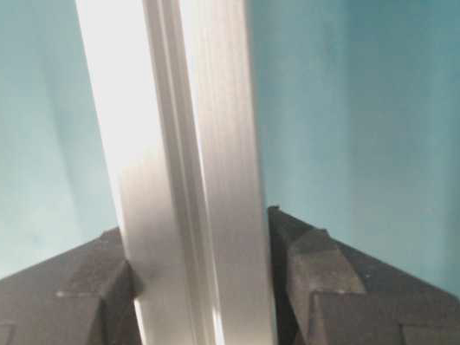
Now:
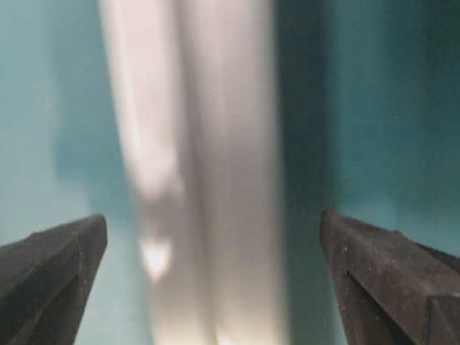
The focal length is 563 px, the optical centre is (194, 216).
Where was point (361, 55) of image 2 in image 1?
out of view
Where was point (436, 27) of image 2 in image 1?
out of view
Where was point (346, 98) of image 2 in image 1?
out of view
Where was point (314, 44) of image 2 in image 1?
out of view
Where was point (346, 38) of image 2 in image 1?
out of view
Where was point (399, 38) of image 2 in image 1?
out of view
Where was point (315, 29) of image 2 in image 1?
out of view
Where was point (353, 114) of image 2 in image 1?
out of view
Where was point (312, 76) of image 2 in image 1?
out of view
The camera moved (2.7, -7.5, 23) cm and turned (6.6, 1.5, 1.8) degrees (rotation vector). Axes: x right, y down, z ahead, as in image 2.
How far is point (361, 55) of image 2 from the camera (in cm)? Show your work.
Match in image 1: out of view, so can't triangulate
Depth ≈ 16.3 cm
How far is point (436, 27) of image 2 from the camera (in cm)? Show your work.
Match in image 1: out of view, so can't triangulate
Depth ≈ 16.0 cm
